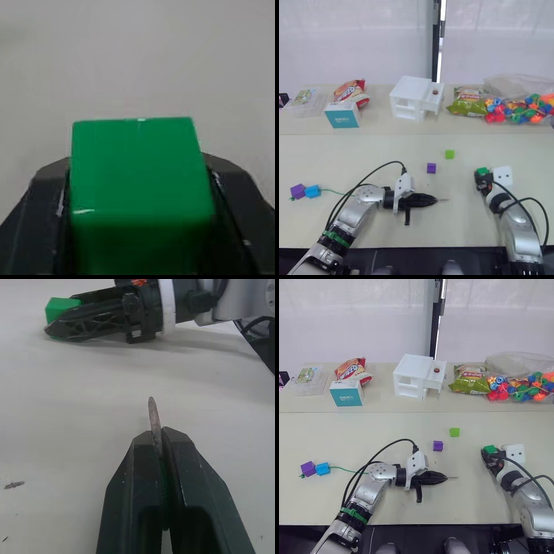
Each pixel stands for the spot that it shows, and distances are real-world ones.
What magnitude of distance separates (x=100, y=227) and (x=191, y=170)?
22 millimetres

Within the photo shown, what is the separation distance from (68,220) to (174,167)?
25 millimetres

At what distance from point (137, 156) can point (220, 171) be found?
17 mm

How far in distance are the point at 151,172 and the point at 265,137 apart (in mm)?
60

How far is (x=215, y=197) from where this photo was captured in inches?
2.85

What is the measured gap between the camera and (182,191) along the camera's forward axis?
2.81 inches

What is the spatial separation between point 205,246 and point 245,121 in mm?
61

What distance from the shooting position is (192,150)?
0.079m

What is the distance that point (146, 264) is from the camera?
0.076m

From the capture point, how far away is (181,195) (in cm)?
7.1

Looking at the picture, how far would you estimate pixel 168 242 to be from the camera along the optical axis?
7.2 centimetres

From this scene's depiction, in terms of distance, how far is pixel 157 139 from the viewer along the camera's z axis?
80 millimetres

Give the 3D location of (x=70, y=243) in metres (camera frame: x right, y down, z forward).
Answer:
(-0.012, 0.020, 0.066)

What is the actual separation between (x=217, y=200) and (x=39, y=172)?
37 millimetres

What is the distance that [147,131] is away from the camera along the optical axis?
82 millimetres

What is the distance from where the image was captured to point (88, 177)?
0.072 m

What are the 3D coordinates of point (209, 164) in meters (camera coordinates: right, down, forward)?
(0.015, 0.006, 0.081)

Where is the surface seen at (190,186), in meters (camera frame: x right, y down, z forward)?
(0.010, 0.010, 0.072)
